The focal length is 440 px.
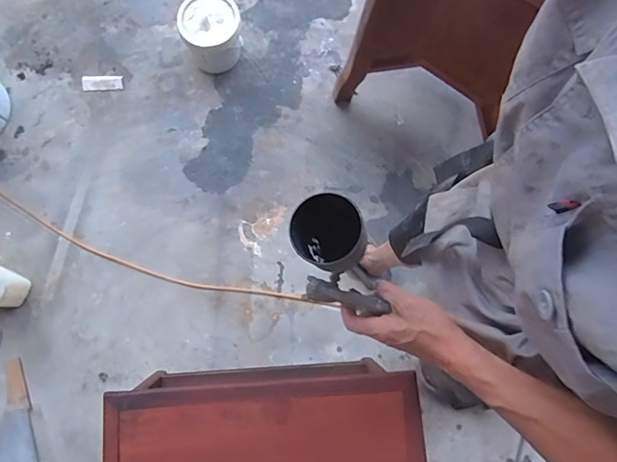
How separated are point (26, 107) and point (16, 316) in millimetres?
675

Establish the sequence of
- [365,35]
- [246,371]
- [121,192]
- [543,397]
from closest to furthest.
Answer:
[543,397], [365,35], [246,371], [121,192]

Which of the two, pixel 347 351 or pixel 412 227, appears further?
pixel 347 351

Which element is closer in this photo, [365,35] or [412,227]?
[412,227]

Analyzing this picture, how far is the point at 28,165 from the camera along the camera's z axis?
4.368ft

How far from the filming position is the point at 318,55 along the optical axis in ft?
4.744

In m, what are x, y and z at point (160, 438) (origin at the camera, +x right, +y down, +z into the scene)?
(-0.319, 0.447, 0.919)

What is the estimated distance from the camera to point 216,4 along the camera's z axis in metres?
1.299

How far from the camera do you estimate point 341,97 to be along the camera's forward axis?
138.8 centimetres

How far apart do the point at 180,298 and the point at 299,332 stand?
1.222ft

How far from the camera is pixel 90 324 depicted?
1254mm

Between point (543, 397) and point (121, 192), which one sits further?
point (121, 192)

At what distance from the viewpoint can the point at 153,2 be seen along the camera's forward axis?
4.710 feet

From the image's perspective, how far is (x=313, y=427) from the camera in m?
0.959

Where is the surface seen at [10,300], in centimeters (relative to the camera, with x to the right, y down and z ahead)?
(-84.2, 19.6, 116.4)

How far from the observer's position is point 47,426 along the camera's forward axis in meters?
1.200

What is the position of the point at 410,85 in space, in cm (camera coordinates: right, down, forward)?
(31.5, -45.8, 139.9)

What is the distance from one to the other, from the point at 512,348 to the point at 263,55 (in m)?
1.252

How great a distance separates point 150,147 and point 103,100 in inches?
8.73

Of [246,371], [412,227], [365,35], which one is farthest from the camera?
[246,371]

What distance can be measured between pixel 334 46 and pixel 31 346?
1333 mm

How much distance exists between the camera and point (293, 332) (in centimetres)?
129.8

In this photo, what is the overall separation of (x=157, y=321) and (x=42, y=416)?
16.58 inches
